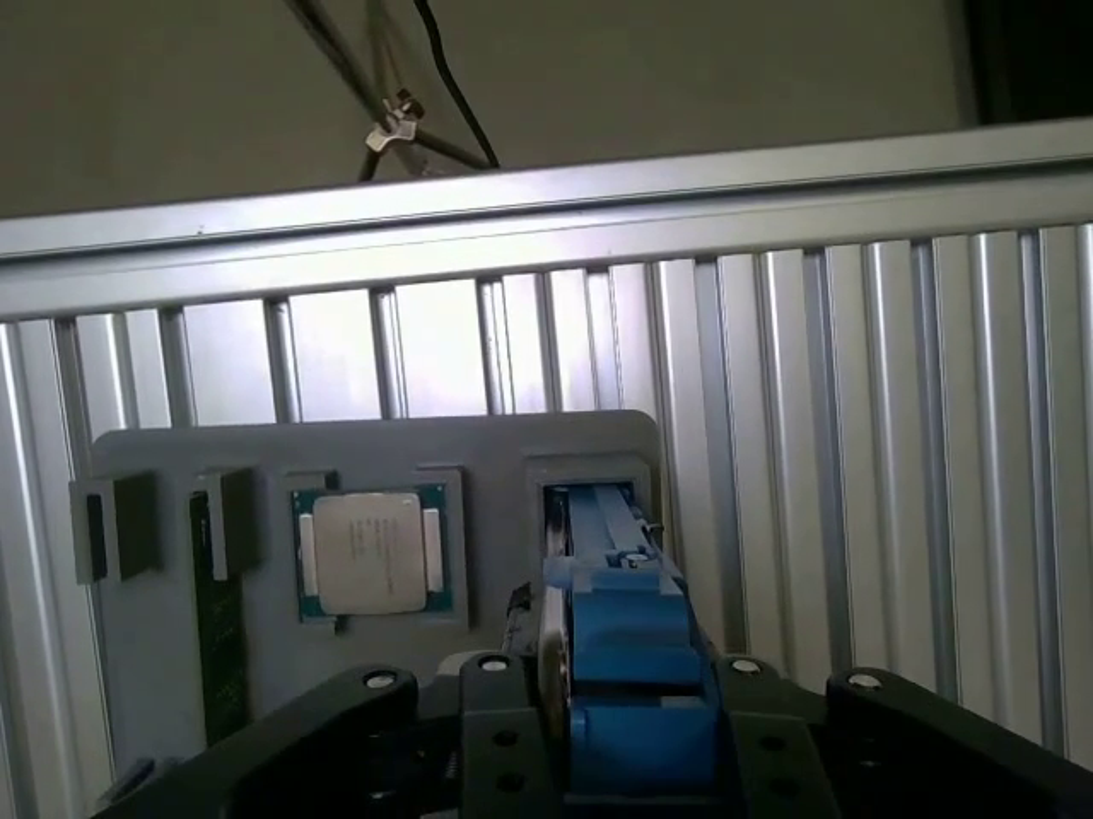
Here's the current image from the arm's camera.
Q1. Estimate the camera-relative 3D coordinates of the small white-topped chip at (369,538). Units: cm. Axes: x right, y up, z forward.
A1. [-6.0, -4.1, 23.0]

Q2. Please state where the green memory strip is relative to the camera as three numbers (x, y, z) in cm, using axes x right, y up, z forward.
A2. [-11.1, -7.6, 23.1]

